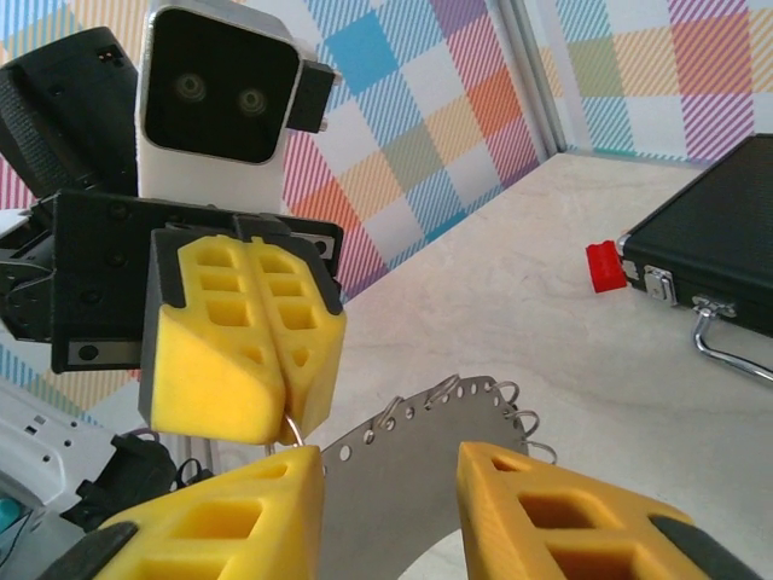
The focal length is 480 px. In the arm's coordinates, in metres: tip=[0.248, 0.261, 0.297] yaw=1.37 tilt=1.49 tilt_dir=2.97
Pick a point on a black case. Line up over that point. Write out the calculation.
Black case: at (704, 247)
Where the gripper would land: below the image
Error right in the image ≈ 0.204 m
Error up in the image ≈ 0.301 m
Image right, in the arm's axes = (cos(yaw), sin(yaw)) = (cos(1.37), sin(1.37)) = (0.199, 0.980)
Image up, in the arm's axes = (-sin(yaw), cos(yaw)) = (-0.980, 0.199)
Move = error right × image right + error up × image up = 0.204 × (0.199, 0.980) + 0.301 × (-0.980, 0.199) = (-0.254, 0.260) m
New position = tip + move = (0.248, 0.261) + (-0.254, 0.260) = (-0.006, 0.521) m
Distance to move = √((-0.254)² + 0.260²) = 0.363 m
Lined up to begin with (within 0.02 m)? 0.363 ≥ 0.02, so no
